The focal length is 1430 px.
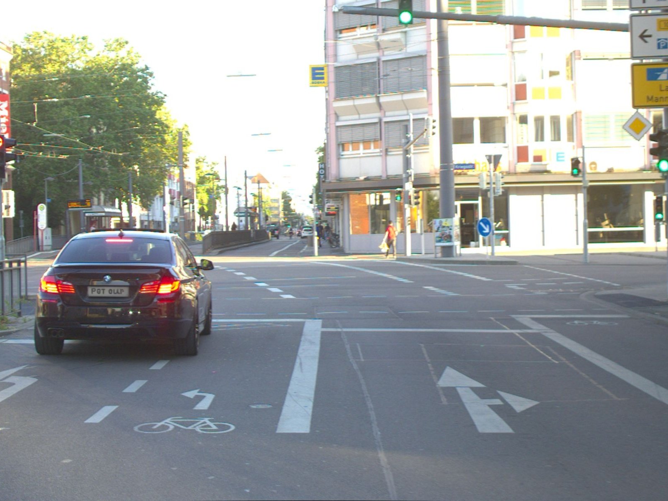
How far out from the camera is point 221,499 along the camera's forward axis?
331 inches

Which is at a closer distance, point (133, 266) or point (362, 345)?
point (133, 266)

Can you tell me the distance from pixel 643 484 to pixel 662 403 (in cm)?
406

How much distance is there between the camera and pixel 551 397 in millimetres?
13464

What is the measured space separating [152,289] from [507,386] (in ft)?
13.7

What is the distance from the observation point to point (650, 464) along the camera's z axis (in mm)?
9773

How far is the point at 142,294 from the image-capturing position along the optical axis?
51.2 feet

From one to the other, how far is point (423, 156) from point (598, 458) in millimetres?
57247

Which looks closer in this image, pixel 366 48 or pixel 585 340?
pixel 585 340

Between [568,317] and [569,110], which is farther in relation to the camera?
[569,110]

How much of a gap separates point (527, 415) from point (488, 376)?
9.69 feet

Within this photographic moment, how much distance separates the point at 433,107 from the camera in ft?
230

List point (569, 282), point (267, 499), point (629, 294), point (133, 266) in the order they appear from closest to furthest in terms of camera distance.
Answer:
point (267, 499) → point (133, 266) → point (629, 294) → point (569, 282)

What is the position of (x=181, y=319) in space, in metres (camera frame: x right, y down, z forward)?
(-1.71, 0.76, 16.00)

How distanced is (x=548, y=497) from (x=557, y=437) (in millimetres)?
2555

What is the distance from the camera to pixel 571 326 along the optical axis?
72.3ft

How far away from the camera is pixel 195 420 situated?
1166 cm

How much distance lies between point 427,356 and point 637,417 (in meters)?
5.15

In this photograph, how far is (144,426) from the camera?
11309 mm

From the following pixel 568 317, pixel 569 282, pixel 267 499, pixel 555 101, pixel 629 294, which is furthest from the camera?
pixel 555 101

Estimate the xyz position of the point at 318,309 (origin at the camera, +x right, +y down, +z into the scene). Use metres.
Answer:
(-0.28, 1.05, 25.62)

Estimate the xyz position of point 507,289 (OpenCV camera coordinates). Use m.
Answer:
(3.93, 0.87, 32.44)

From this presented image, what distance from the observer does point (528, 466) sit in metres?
9.59
